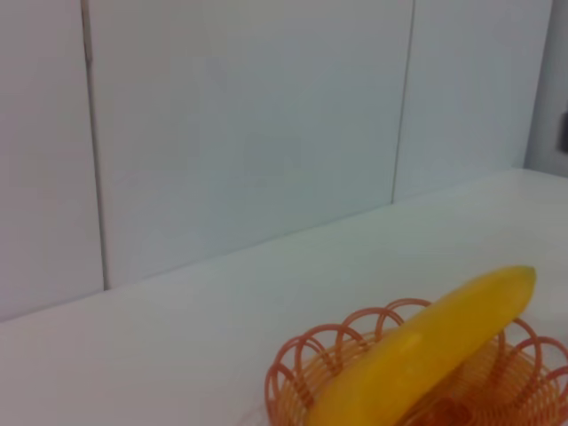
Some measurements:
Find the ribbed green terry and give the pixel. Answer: I'd need a view that shows the ribbed green terry, and this one doesn't.
For this image, is the camera closer to the spot at pixel (x=315, y=217) or not, when compared with the spot at pixel (x=129, y=391)? Write 1 for yes and 0 for no. Answer: 0
In this picture, how far from the camera is the basket @ (x=298, y=367), in mm? Tell me briefly. Answer: Approximately 291 mm.
Give a pixel on a pale panelled wall, and its distance along the optical axis in mm. Answer: (x=248, y=123), 495 mm
